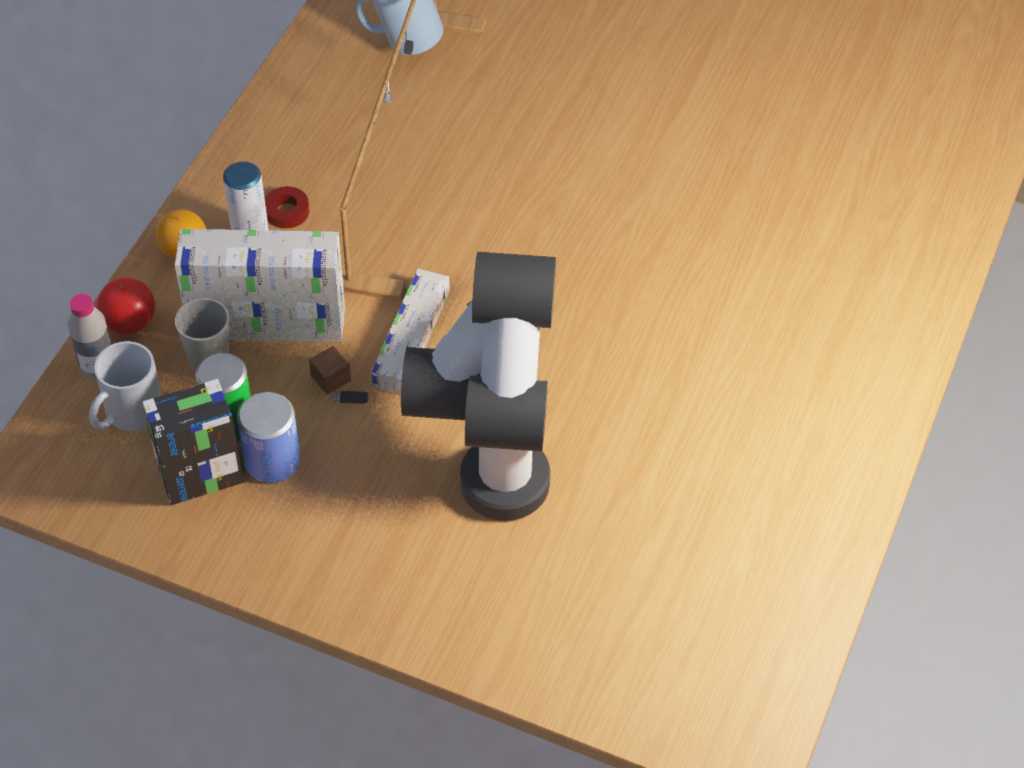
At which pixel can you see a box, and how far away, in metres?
(266, 281), 2.651 metres

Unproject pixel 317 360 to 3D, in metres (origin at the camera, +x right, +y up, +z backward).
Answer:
(-0.264, 0.032, -2.689)

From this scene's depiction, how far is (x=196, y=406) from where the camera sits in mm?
2500

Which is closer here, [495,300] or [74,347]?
[495,300]

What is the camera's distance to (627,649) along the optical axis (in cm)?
247.8

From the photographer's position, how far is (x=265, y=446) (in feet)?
8.349

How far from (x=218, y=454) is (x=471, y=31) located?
3.008ft

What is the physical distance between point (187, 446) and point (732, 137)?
1.001 meters

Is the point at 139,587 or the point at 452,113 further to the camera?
the point at 139,587

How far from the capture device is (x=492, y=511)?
101.16 inches

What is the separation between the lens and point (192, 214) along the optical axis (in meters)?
2.814

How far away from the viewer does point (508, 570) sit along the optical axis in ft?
8.344

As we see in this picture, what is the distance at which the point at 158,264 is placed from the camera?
283.7cm

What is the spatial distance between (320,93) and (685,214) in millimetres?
599

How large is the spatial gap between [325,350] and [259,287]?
12.5 cm

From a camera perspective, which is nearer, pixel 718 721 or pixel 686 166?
pixel 718 721

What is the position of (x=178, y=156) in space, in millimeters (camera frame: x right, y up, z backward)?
(-707, 482, -4196)

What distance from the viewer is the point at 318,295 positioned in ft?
8.773
